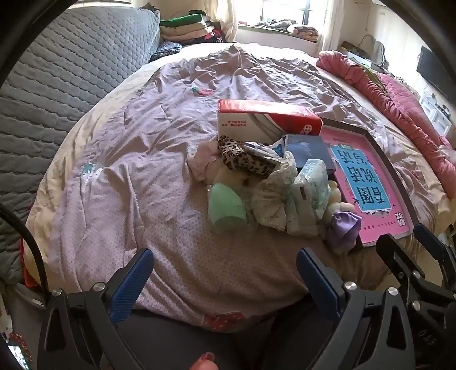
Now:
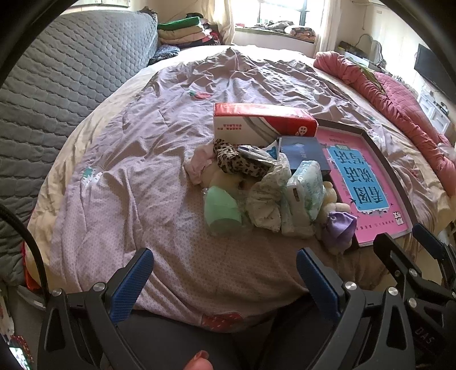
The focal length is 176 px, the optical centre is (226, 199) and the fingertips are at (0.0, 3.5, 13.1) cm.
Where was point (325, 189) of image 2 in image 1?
[331, 189]
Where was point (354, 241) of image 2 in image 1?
[358, 241]
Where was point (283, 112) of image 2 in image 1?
[288, 110]
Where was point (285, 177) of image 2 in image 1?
[291, 175]
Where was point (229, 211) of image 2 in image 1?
[234, 209]
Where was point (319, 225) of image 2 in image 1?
[323, 225]
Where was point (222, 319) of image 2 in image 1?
[224, 319]
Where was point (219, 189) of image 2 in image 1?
[223, 186]
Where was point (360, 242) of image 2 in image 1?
[363, 242]
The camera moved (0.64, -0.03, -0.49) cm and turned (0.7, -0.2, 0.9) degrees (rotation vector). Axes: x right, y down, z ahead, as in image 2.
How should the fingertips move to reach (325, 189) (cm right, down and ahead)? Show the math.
Same point in image 1: (331, 189)
Lens distortion: too large to triangulate
Depth by eye ≈ 21.8 cm
Right of the camera ≈ 14.0 cm
Down from the camera ≈ -1.3 cm
Offset = (right, down, depth) - fingertips = (14.0, -1.3, 21.8) - (0.0, 3.5, 13.1) = (14.0, -4.8, 8.7) cm
Between the fingers? no
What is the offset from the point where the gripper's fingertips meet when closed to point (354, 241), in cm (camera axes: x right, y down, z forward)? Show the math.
Same point in image 1: (358, 241)
Lens distortion: too large to triangulate
Depth by eye ≈ 17.9 cm
Right of the camera ≈ 16.8 cm
Down from the camera ≈ 5.5 cm
Offset = (right, down, depth) - fingertips = (16.8, 5.5, 17.9) - (0.0, 3.5, 13.1) = (16.8, 2.0, 4.8) cm
Between the fingers? no
